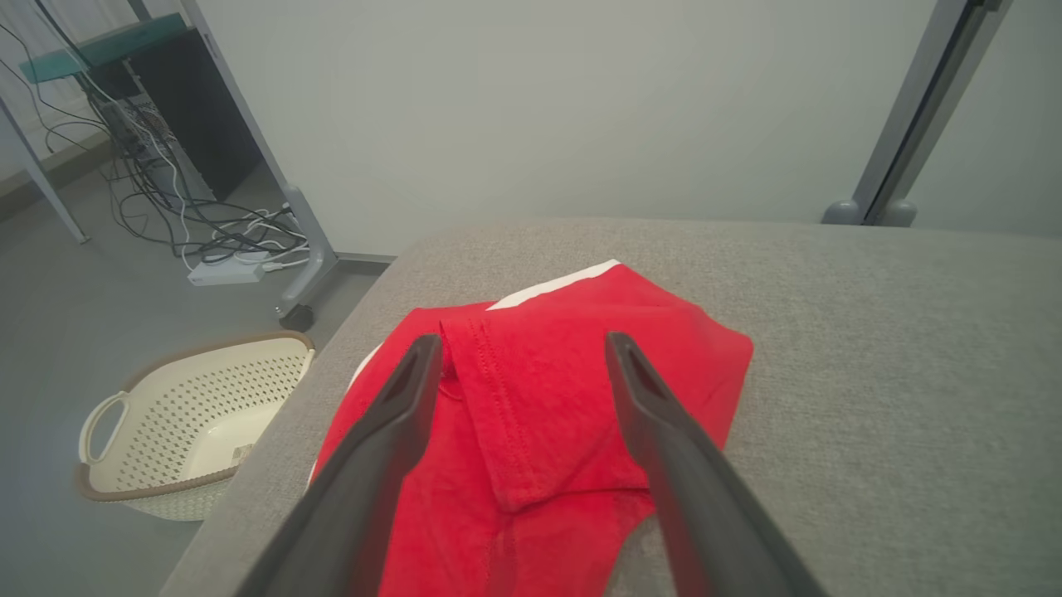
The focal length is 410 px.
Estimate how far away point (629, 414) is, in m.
0.08
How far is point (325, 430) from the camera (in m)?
0.24
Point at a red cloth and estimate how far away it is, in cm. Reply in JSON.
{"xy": [525, 500], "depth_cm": 15.1}
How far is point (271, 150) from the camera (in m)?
0.75
